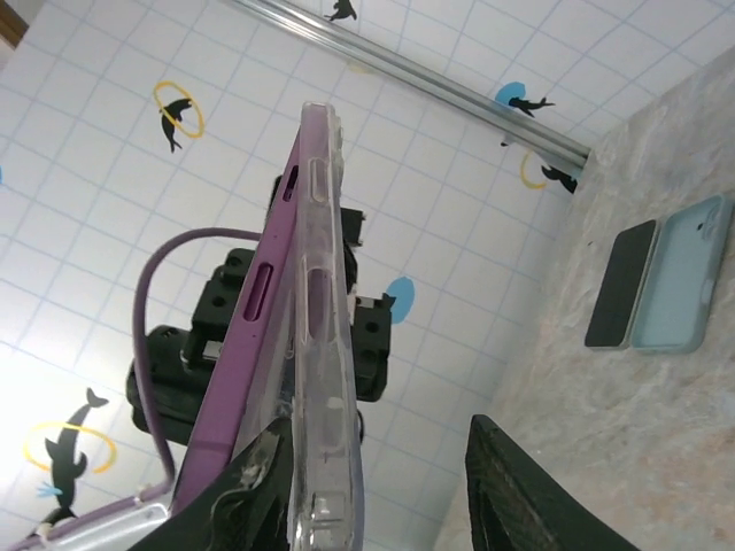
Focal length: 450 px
* **distance camera to the light blue phone case @ <680, 276> (inches):** 16.1
* **end effector lateral offset to the light blue phone case @ <680, 276> (inches; use signs: + is right):** +10.9
